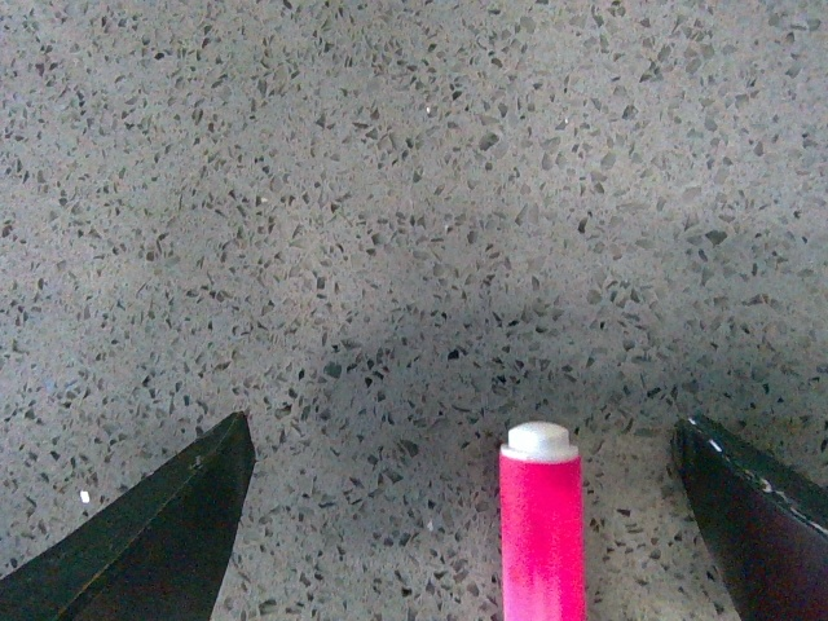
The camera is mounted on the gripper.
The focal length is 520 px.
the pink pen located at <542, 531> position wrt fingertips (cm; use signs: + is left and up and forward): [-1, -1, -2]
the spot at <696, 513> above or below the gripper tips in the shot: below
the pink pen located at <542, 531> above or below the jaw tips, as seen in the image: below
